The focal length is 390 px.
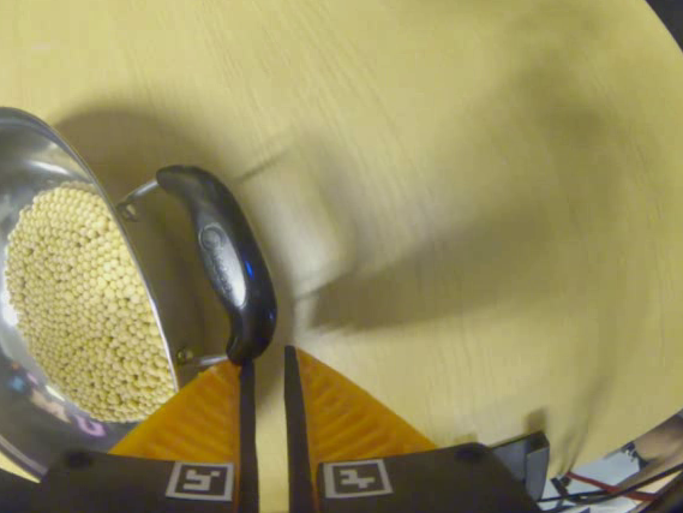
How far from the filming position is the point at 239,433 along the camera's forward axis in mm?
92

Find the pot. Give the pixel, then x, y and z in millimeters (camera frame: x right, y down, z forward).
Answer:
[22, 290], at (-235, 40, 216)

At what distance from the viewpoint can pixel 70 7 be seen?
0.622 ft

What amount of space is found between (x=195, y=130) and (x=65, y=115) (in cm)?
11.4

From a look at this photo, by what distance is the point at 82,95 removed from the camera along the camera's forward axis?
0.644 feet

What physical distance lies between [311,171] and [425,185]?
57mm

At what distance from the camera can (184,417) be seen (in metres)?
0.096

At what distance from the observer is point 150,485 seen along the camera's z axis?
5.9 cm

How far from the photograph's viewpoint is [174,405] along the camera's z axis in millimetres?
101

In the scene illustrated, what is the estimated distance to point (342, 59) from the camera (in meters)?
0.176

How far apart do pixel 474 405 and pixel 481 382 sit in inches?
0.63

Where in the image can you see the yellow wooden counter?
(406, 121)

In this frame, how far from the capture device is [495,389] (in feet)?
0.607

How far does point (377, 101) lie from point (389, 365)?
150mm

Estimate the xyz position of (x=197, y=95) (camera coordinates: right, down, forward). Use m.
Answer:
(-0.079, -0.102, 0.187)

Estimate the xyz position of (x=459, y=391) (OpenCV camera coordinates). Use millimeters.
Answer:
(65, 82, 188)
